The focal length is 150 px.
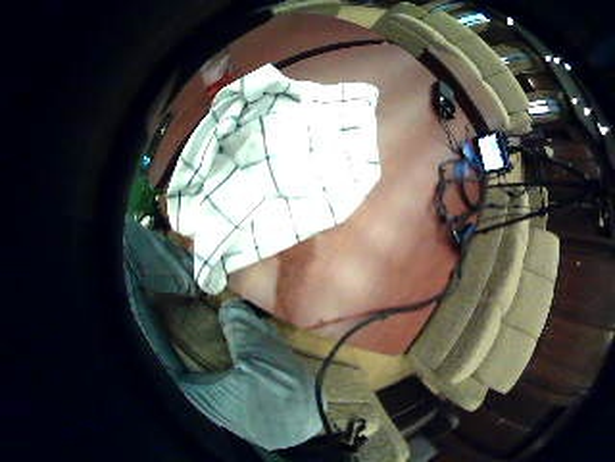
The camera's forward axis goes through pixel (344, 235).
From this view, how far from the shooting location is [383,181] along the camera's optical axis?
242mm

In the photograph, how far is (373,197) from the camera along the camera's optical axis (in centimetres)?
23.7

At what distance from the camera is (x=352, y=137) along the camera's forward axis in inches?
8.16

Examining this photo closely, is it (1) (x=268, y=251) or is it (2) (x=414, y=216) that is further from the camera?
(2) (x=414, y=216)

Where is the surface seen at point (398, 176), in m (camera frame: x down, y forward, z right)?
(-0.112, 0.250, 0.102)

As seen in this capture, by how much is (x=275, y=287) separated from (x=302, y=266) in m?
0.06

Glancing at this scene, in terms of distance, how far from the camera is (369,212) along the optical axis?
237 millimetres

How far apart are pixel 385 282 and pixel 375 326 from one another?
96 mm

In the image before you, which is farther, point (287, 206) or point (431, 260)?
point (431, 260)

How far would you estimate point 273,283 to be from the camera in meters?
0.20

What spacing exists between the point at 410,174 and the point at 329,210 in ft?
0.59

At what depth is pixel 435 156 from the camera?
0.27 metres

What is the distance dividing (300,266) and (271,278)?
4.9cm

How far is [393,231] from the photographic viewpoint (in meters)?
0.25

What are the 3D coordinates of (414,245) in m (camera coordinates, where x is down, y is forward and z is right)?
(0.018, 0.264, 0.135)

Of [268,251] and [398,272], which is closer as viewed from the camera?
[268,251]

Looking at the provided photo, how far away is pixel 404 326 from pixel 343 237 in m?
0.24

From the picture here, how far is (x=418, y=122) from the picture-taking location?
0.26 metres

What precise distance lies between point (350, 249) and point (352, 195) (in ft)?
0.27

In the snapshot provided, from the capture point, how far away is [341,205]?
0.21m

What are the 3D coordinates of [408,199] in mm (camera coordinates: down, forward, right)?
(-70, 256, 121)
